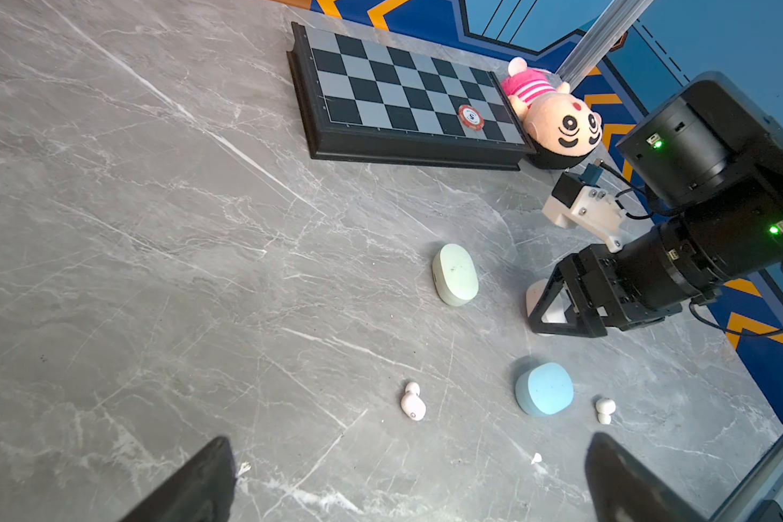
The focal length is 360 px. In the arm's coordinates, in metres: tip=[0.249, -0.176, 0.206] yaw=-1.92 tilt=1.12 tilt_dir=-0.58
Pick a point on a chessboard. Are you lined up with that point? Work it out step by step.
Chessboard: at (390, 104)
Where the gripper would land, going straight down: (279, 492)
Offset right in the picture ~ 0.048 m
Offset up in the picture ~ 0.359 m
Picture right, in the arm's axes = (cos(yaw), sin(yaw)) = (cos(-1.92), sin(-1.92)) = (-0.342, -0.940)
Picture up, in the arm's axes = (-sin(yaw), cos(yaw)) = (0.940, -0.342)
Move = offset right * picture right + offset up * picture up = 0.048 * (-0.342, -0.940) + 0.359 * (0.940, -0.342) = (0.321, -0.168) m
Target = tip + move = (0.249, -0.176) + (0.321, -0.168) = (0.570, -0.344) m
Distance to move = sqrt(0.321**2 + (-0.168)**2) = 0.362 m
Lined up (within 0.02 m)? 0.362 >= 0.02, so no
